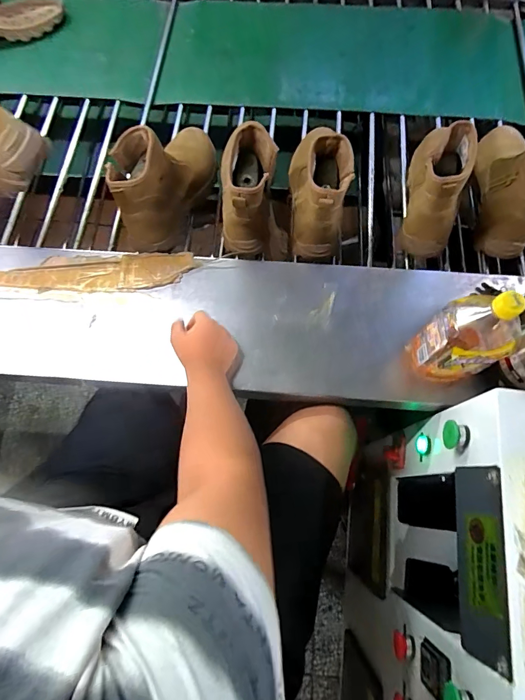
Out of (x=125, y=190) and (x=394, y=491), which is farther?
(x=394, y=491)

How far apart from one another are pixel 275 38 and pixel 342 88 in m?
0.221

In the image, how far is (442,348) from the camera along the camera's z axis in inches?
21.32

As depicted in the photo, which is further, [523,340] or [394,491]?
[394,491]

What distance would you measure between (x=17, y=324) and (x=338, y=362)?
56.2 centimetres

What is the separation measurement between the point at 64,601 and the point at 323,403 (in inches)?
20.15

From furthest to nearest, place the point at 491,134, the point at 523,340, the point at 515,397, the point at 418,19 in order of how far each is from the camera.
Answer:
the point at 418,19 → the point at 491,134 → the point at 523,340 → the point at 515,397

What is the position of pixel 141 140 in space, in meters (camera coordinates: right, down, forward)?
(-0.201, -0.349, 0.662)

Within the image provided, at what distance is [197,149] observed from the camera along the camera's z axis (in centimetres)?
79.9

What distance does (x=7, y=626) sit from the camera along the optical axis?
0.578 ft

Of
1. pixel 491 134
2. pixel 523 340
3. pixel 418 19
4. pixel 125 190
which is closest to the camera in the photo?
pixel 523 340

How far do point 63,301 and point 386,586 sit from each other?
0.820m

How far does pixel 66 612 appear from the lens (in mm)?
189

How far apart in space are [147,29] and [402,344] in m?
1.157

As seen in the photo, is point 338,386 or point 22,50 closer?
point 338,386

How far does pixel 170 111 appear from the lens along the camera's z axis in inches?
56.45

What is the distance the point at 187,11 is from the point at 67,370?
1089 mm

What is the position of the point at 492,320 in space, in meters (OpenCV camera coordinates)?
(0.336, -0.043, 0.579)

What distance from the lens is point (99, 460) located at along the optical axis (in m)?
0.601

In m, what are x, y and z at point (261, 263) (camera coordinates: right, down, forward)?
(-0.002, -0.156, 0.716)

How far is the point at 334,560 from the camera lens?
1.260 meters

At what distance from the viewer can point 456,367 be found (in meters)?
0.574

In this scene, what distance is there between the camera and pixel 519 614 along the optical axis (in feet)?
1.353
